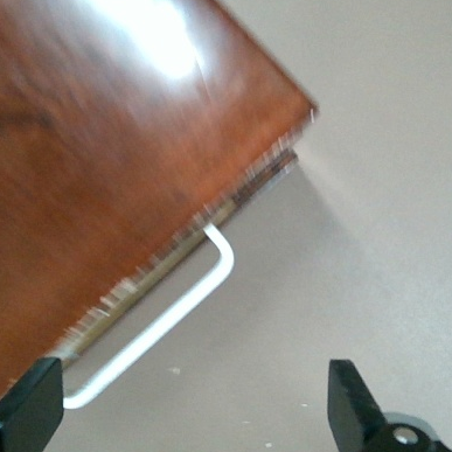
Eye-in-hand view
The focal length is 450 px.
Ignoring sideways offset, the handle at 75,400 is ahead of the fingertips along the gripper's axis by 14.2 centimetres.
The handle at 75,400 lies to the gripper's left.
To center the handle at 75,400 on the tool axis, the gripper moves 9.3 centimetres left and 8.2 centimetres down.
